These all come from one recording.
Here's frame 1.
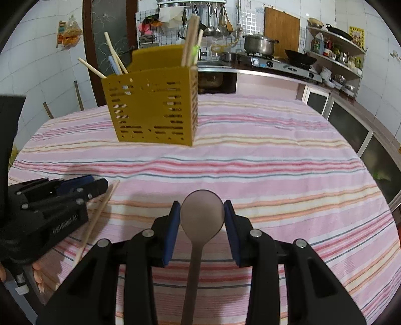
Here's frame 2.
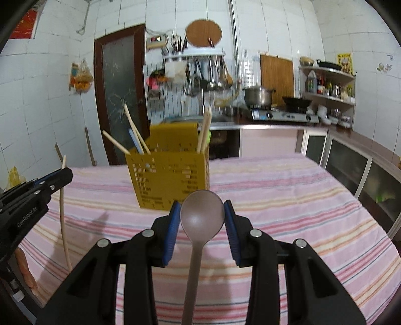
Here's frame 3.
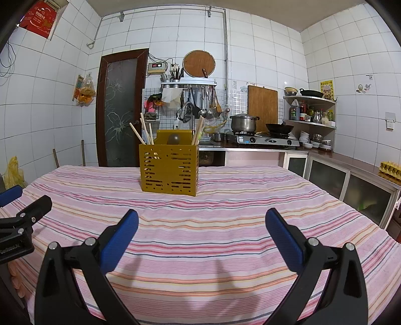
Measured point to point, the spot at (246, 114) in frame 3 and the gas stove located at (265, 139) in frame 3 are 30.7 cm apart.
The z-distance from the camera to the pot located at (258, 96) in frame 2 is 110.1 cm.
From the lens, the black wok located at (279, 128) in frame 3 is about 139.1 cm away.
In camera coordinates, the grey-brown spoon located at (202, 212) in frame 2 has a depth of 11.3 cm.
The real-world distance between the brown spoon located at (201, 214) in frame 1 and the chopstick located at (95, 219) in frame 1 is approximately 14.8 cm.
